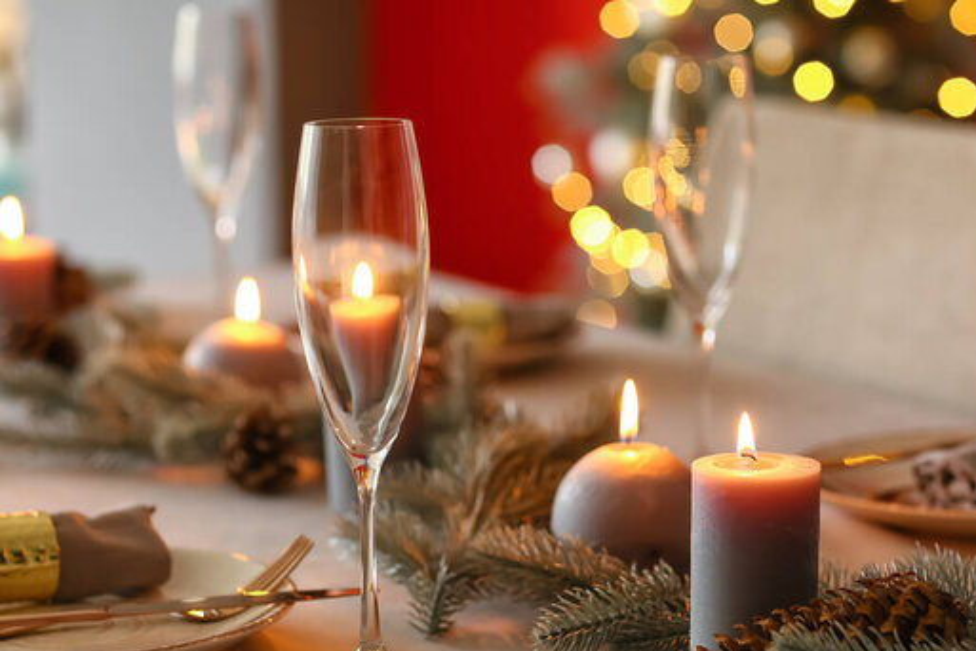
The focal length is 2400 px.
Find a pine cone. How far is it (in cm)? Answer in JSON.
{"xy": [860, 615], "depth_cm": 92.0}
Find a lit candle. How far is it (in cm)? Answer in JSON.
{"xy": [750, 535], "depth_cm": 94.8}
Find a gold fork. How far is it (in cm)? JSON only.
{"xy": [259, 581], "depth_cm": 105.2}
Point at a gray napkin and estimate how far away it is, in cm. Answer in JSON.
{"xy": [109, 552], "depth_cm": 106.1}
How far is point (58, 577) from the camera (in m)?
1.050
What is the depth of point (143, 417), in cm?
137.2
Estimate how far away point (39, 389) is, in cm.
146.1
